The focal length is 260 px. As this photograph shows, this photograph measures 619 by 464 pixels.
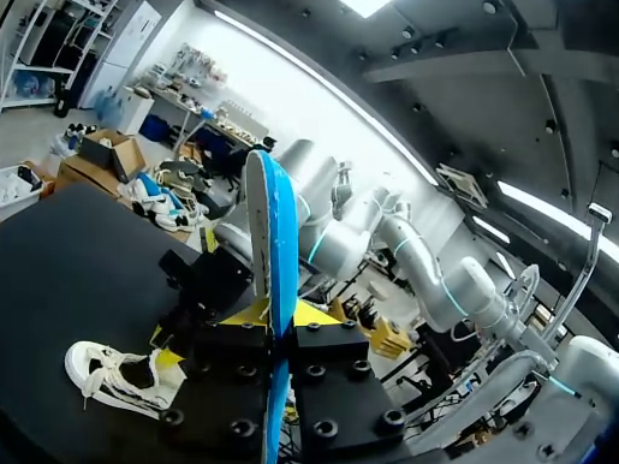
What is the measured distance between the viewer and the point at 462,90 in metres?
2.818

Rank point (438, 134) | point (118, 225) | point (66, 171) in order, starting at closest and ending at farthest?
point (118, 225) < point (66, 171) < point (438, 134)

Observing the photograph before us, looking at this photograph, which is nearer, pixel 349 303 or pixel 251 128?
pixel 349 303

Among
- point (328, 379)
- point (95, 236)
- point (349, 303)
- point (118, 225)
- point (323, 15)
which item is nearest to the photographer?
point (328, 379)

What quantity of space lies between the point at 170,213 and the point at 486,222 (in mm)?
6345

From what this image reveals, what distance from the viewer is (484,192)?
4.382m

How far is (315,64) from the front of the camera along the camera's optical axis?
3807 millimetres

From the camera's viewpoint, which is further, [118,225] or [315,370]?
[118,225]

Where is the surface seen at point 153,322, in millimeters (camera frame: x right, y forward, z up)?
(-316, 432, -198)

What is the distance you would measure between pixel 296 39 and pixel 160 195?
4021mm

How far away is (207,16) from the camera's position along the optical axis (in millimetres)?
3225

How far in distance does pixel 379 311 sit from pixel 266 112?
398.5 centimetres

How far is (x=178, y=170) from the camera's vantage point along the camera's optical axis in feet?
4.142

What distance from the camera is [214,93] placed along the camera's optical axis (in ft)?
13.023

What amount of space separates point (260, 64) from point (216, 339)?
4997 mm

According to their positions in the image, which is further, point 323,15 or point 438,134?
point 438,134

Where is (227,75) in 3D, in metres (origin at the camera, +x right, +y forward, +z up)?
(-1.465, 3.875, 2.895)

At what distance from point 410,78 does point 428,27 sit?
159.8cm

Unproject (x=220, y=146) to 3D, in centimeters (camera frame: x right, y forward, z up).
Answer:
(-149.3, 393.3, 144.7)

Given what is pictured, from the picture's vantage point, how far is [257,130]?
4379mm

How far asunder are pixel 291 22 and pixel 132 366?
193.36 inches

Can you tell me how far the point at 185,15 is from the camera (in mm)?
3013

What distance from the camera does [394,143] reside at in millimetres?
4946
